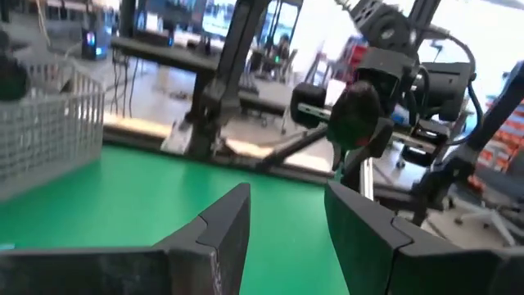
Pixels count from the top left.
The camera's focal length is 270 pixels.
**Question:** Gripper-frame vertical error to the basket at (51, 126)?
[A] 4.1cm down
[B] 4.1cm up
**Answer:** [A] 4.1cm down

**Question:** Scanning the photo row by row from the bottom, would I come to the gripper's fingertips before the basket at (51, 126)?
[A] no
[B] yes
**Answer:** [B] yes

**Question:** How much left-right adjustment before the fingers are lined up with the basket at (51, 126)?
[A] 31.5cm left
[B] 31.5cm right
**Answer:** [A] 31.5cm left

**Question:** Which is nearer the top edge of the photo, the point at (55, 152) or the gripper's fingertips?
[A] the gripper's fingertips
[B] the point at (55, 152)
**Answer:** [B] the point at (55, 152)

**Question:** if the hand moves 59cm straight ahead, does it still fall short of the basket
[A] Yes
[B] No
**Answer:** [B] No

